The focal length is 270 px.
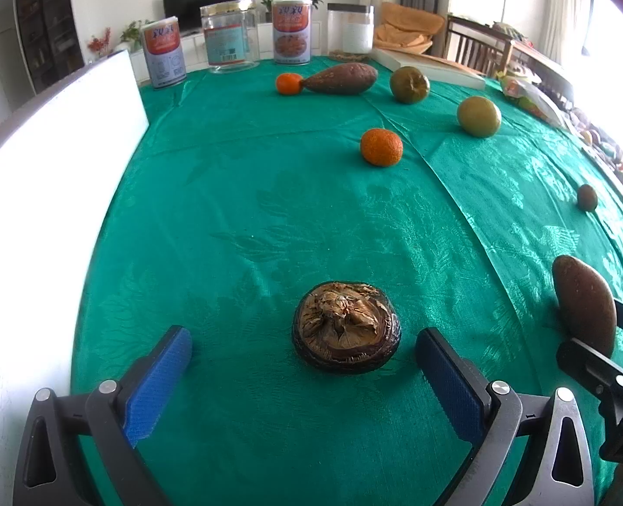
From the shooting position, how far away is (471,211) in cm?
16.8

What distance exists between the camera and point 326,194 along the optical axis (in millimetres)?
171

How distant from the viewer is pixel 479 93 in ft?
1.194

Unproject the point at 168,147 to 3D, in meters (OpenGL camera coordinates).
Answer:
(-0.131, 0.097, -0.210)

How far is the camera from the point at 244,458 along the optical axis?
0.083 m

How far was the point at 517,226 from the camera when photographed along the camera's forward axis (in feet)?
0.531

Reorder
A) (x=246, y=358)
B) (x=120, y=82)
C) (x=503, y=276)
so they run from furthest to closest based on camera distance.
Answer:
(x=120, y=82) → (x=503, y=276) → (x=246, y=358)

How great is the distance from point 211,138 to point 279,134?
0.062m

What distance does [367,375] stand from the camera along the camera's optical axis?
0.106 meters

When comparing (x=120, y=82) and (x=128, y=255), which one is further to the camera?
(x=120, y=82)

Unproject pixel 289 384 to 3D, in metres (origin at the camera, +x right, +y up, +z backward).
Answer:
(-0.009, -0.055, -0.103)

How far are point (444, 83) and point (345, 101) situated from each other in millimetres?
255

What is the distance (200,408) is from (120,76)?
27.0 centimetres

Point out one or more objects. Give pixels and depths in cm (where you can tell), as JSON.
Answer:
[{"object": "small brown fruit", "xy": [587, 197]}, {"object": "dark brown wrinkled fruit", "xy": [346, 332], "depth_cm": 9.3}, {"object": "white board", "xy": [30, 191]}, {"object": "flat white box", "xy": [432, 69], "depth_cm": 35.5}]

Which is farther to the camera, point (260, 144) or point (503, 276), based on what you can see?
point (260, 144)

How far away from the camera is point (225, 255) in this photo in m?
0.141

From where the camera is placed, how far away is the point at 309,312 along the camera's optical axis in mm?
100

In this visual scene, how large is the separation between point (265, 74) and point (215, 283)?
1.143 ft
